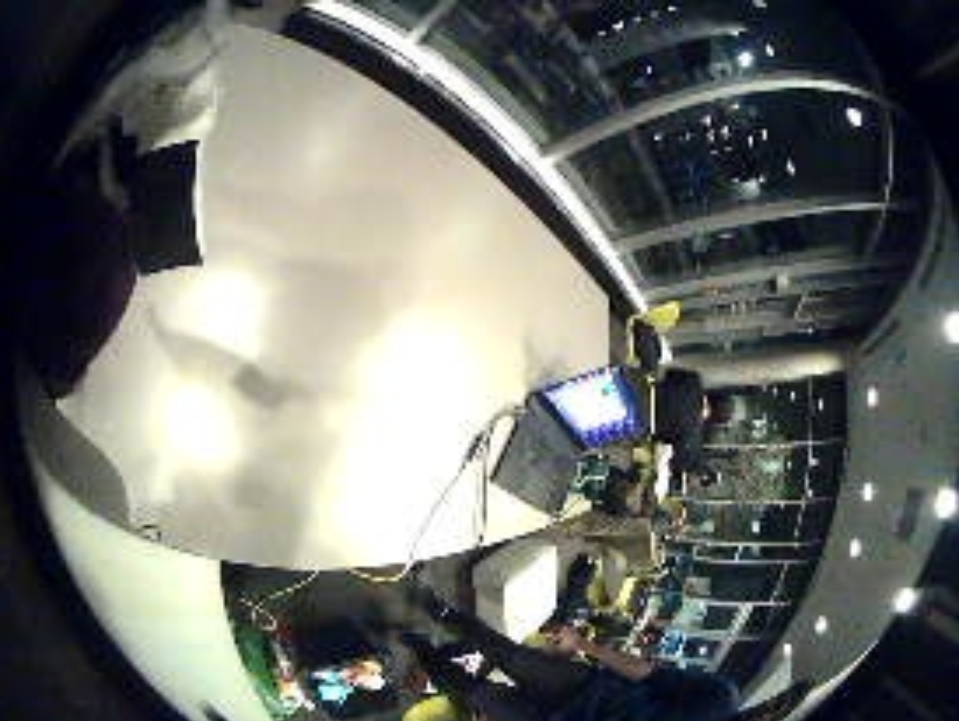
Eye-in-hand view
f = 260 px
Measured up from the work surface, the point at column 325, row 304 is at 0.0 cm.
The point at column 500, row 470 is 1.5 cm above the work surface.
